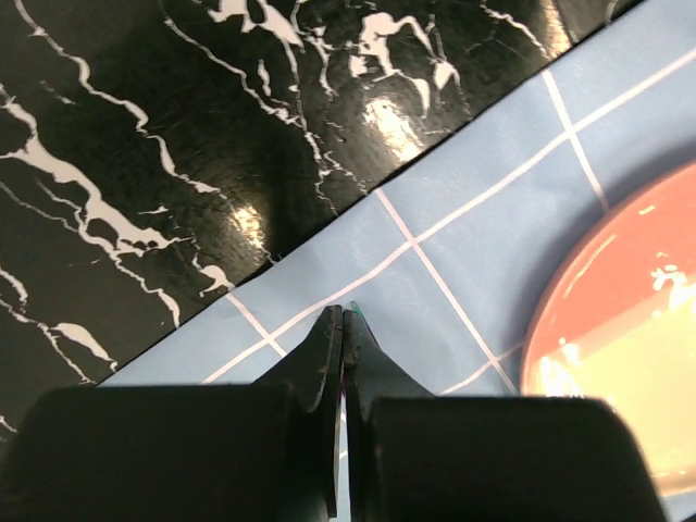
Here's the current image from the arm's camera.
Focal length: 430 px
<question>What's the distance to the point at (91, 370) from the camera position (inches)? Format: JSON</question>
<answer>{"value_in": 7.8}</answer>
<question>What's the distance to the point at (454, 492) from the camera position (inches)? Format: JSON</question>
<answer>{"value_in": 1.2}</answer>
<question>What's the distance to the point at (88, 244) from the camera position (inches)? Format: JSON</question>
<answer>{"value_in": 6.9}</answer>
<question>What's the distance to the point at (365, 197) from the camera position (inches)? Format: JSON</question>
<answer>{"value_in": 7.1}</answer>
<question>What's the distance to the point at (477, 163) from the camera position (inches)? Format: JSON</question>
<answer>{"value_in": 7.1}</answer>
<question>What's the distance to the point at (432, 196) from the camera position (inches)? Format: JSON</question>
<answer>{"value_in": 7.2}</answer>
